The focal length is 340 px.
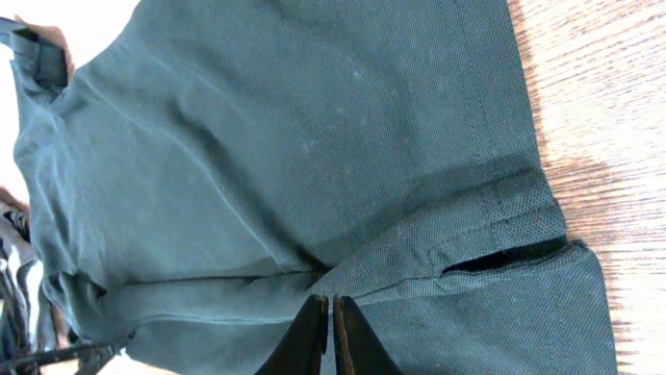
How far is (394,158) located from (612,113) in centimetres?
7.6

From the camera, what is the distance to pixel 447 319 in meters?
0.148

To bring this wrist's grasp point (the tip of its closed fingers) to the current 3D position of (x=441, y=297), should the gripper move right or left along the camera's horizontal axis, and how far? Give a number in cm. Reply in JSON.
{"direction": "right", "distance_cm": 4.9}

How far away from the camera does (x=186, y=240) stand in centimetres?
26.1

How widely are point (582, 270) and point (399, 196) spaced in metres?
0.072

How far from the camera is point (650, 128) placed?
103 millimetres

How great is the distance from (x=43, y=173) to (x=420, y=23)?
0.475 m

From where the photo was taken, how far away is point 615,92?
0.105 m

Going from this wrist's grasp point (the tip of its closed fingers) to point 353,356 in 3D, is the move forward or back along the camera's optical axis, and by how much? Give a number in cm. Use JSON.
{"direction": "back", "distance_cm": 3.5}

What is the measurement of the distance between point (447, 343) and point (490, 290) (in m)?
0.035

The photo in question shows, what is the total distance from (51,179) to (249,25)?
37.8 cm

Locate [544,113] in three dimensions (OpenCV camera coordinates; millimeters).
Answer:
(75, -26, 117)

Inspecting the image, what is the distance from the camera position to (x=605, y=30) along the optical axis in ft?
0.339

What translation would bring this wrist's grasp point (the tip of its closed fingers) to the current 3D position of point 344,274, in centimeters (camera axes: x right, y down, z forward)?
(0.8, 0.8, 7.1)

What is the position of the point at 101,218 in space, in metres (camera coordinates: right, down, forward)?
(-0.235, 0.033, 0.345)

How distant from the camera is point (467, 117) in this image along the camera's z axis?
12.9cm

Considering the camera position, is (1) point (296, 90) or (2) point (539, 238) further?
(1) point (296, 90)

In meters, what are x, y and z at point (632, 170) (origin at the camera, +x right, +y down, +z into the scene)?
(0.097, -0.005, 0.107)

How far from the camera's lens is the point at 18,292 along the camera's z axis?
0.506m

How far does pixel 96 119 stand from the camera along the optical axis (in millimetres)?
305

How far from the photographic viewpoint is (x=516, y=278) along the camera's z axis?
0.130m

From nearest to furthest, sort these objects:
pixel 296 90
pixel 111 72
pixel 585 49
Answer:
pixel 585 49 < pixel 296 90 < pixel 111 72

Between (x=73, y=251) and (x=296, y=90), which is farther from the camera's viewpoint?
(x=73, y=251)

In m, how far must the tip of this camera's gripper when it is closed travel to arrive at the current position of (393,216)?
0.073

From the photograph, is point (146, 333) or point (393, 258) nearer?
point (393, 258)

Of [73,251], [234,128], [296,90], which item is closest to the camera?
[296,90]

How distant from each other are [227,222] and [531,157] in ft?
0.593
